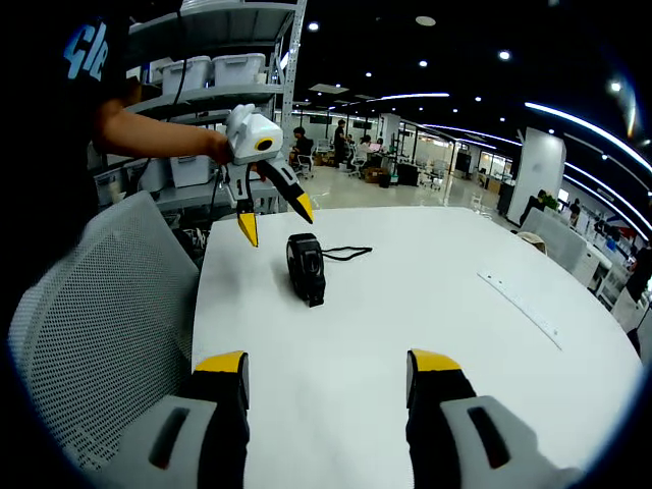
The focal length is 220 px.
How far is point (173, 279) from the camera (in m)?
0.29
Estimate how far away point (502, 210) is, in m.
3.97
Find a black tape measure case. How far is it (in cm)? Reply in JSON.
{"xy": [304, 250], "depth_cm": 30.9}
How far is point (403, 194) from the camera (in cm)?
417.9
